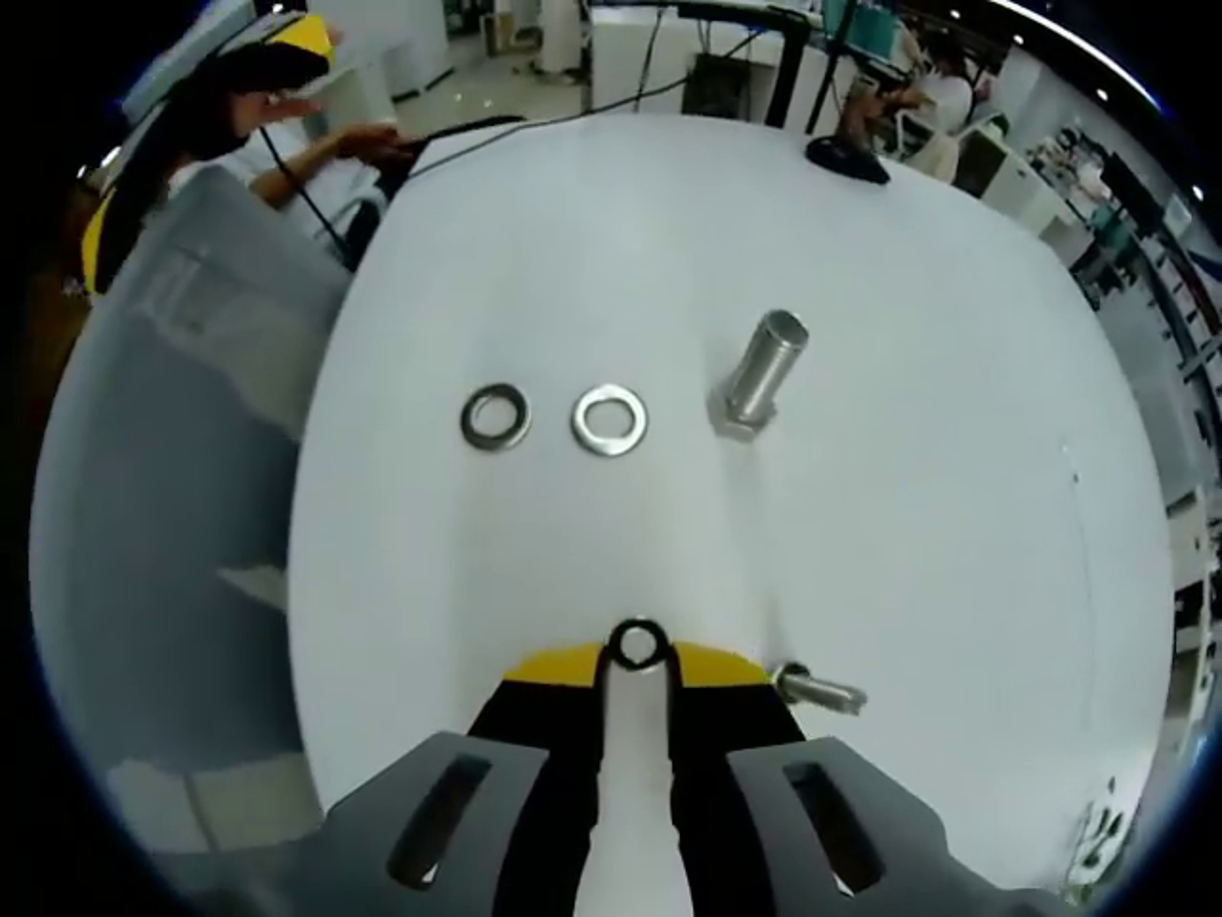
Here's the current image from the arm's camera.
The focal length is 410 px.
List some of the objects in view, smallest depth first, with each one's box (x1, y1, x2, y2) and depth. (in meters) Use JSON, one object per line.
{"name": "silver metal bolt", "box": [771, 663, 869, 716], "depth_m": 0.120}
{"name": "silver metal bolt", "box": [708, 309, 810, 441], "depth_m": 0.171}
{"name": "silver metal washer", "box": [571, 384, 647, 457], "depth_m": 0.191}
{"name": "black stand base", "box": [806, 136, 890, 185], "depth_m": 0.290}

